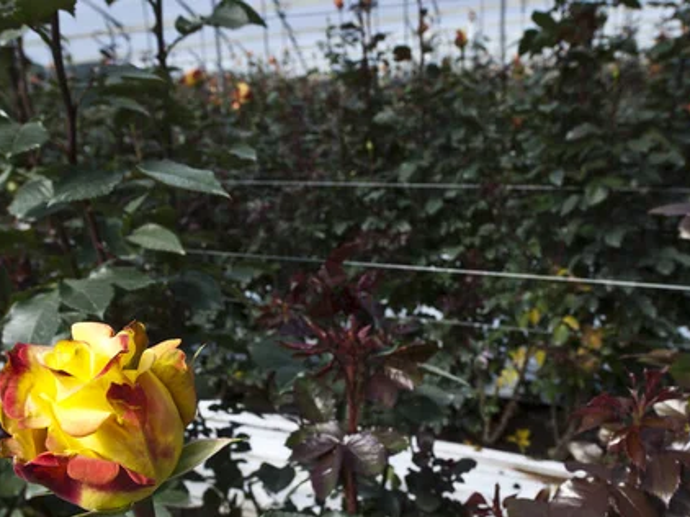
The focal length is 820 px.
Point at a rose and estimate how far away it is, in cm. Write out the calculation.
Pixel: (97, 414)
Opposite edges: (0, 424), (197, 401)
Size in pixels = sqrt((197 - 0)^2 + (424 - 401)^2) = 198 px
Real size: about 7.1 cm
Distance = focal length * real size / size in pixels = 820 * 7.1 / 198 = 29.4 cm
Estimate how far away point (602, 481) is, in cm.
46.2
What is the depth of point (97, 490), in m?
0.292
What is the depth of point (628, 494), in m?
0.450
